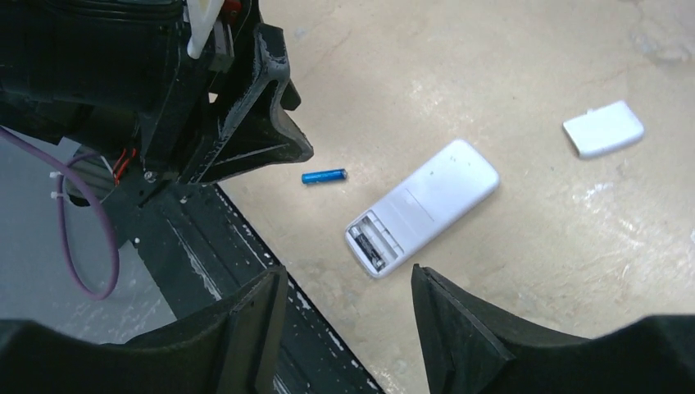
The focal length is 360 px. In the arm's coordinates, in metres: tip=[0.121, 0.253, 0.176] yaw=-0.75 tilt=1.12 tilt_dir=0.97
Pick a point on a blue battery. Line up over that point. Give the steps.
Blue battery: pixel (329, 176)
Spot straight below the gripper: (407, 285)
Error right in the image ≈ -0.069 m
Error up in the image ≈ 0.101 m
Image right, in the arm's axes = (cos(yaw), sin(yaw)) = (cos(-0.75), sin(-0.75)) = (0.732, -0.682)
Image up, in the arm's axes = (-sin(yaw), cos(yaw)) = (0.682, 0.732)
Move = error right · image right + error up · image up = -0.069 · (0.732, -0.682) + 0.101 · (0.682, 0.732) = (0.018, 0.121) m
Goal = tip + move = (0.121, 0.253) + (0.018, 0.121) = (0.139, 0.374) m
Length of the move = √(0.018² + 0.121²) = 0.122 m
Lined up before the move (within 0.02 m)? 0.122 ≥ 0.02, so no
